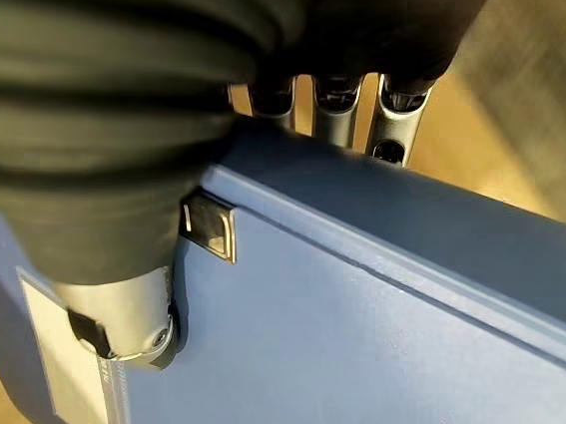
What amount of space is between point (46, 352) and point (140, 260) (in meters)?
0.11

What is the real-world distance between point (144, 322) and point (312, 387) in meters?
0.05

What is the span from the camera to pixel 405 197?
7.8 cm

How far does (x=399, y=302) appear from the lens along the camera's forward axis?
0.07m

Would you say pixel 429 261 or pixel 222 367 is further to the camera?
pixel 222 367

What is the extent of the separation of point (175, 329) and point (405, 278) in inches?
2.84

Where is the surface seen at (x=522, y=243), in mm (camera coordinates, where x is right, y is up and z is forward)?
(54, -7, 73)

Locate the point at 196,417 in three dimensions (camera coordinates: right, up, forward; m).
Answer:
(-0.032, -0.077, 0.111)

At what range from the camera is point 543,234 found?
76 millimetres

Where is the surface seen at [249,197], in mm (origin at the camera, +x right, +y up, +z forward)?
(-8, 4, 75)

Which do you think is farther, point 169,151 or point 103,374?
point 103,374

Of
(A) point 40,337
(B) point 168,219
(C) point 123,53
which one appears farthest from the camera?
(A) point 40,337

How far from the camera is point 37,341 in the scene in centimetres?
13.7

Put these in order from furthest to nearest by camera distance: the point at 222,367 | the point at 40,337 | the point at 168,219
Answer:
1. the point at 40,337
2. the point at 222,367
3. the point at 168,219

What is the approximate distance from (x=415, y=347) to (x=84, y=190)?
7.8cm

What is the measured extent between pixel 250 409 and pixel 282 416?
0.01 m

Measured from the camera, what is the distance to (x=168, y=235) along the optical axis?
0.08 m

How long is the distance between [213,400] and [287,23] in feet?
0.38

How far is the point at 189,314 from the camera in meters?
0.10

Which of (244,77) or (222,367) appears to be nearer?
(244,77)

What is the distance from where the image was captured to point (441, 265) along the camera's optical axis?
6.5 centimetres

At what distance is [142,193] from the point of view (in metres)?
0.07

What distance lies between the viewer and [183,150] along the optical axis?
0.07m
